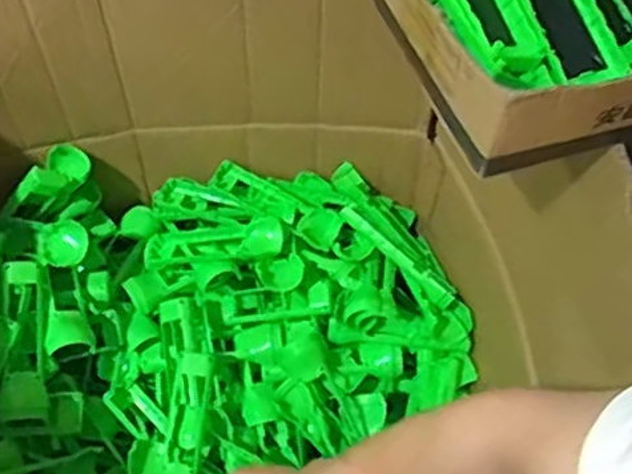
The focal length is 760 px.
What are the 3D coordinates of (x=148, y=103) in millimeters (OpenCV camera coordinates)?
(-190, -151, 852)

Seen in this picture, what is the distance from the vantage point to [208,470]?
0.838m

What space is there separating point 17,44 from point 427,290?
51.1cm

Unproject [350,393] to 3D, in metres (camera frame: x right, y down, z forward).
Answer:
(0.040, 0.183, 0.898)

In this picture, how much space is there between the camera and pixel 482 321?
871mm

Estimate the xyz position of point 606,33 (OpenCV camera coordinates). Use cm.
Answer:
(19.0, -13.4, 50.3)

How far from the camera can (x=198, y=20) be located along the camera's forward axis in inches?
29.55

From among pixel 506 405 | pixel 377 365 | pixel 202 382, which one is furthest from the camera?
pixel 377 365

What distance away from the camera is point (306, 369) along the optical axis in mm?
872

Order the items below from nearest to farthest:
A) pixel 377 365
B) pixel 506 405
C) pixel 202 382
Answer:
pixel 506 405 < pixel 202 382 < pixel 377 365

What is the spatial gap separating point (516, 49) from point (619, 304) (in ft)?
0.638

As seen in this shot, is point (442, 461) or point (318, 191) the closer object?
point (442, 461)

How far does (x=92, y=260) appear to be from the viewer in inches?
35.10

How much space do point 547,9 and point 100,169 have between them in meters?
0.588

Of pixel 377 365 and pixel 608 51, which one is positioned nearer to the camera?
pixel 608 51

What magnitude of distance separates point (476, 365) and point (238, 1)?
19.01 inches

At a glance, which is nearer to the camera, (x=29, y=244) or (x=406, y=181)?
(x=29, y=244)

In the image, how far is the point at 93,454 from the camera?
2.679 ft

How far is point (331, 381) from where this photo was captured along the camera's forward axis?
89.4cm

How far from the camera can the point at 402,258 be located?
2.918ft

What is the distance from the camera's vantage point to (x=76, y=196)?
0.887 metres

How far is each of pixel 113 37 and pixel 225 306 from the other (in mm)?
333

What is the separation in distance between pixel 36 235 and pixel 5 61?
0.681 feet
